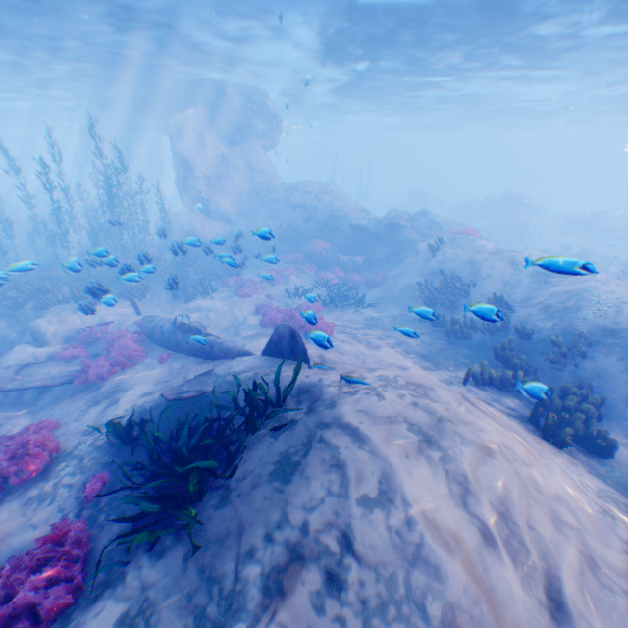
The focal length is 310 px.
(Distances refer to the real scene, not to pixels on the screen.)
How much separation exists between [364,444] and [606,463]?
5538mm

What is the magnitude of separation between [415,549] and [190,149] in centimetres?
2666

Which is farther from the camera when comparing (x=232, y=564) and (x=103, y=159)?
(x=103, y=159)

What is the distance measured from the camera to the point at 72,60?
2030 cm

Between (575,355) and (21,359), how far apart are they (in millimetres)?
17661

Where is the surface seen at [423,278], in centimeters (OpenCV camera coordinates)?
(542, -177, 1555)

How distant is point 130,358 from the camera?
1086cm

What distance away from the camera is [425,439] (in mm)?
3867

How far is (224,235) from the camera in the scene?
24.5 m

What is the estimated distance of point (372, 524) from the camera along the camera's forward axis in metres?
3.15

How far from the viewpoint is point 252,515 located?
356cm

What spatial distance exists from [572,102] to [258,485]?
143 feet

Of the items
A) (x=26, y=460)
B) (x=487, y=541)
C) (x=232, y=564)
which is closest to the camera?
(x=487, y=541)

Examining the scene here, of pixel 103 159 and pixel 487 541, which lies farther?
pixel 103 159

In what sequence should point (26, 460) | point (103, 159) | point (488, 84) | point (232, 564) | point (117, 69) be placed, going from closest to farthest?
point (232, 564), point (26, 460), point (103, 159), point (117, 69), point (488, 84)

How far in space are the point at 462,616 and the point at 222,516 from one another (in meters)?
2.59

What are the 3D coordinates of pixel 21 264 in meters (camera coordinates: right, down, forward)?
(-8.13, -1.37, 8.71)

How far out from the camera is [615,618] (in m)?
3.08

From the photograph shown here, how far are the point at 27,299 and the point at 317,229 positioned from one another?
652 inches

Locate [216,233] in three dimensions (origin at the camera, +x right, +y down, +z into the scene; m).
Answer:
(-7.57, -6.28, 24.34)

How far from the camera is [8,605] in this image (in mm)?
3258

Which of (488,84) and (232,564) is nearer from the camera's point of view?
(232,564)

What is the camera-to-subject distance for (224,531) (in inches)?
140
